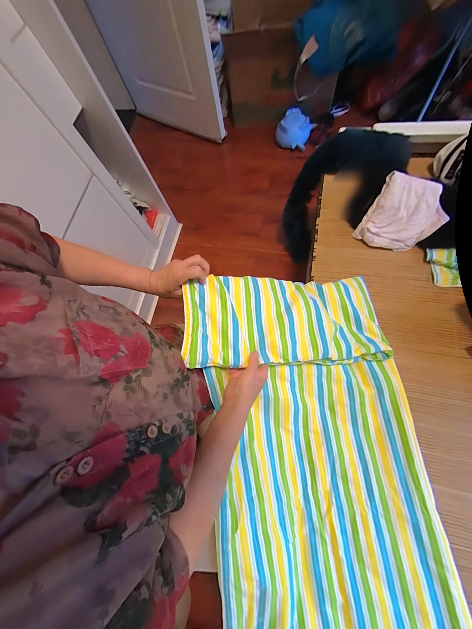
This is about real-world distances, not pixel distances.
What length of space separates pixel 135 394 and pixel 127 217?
0.907 meters

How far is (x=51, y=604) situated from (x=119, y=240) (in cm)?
103.3

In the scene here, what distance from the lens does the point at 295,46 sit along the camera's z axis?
0.959 meters

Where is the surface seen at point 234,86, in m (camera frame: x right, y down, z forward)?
(-0.006, -1.337, 1.241)

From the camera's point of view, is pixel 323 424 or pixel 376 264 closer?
pixel 323 424

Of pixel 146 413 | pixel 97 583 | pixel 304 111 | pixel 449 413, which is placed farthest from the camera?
pixel 304 111

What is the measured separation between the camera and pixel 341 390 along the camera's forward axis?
52.2 centimetres

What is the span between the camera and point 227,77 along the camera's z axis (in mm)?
1220

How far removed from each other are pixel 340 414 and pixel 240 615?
42.5cm

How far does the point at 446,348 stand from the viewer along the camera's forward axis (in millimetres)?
543

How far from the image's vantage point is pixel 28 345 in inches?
6.70

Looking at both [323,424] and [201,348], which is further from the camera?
[323,424]

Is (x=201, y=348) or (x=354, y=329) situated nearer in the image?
(x=201, y=348)

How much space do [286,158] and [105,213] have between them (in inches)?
42.50

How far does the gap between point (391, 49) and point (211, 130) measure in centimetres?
100.2

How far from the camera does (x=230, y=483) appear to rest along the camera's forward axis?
17.17 inches

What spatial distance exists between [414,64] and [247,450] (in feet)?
6.145

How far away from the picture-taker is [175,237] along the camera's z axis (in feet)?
4.042

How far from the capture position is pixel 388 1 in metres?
0.911

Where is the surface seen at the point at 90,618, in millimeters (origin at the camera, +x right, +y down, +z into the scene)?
(-102, 213, 148)

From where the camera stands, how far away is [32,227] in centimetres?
29.8

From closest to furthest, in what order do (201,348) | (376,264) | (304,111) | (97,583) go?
(97,583), (201,348), (376,264), (304,111)

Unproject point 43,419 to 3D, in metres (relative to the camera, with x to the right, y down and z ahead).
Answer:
(-0.151, 0.082, 0.166)
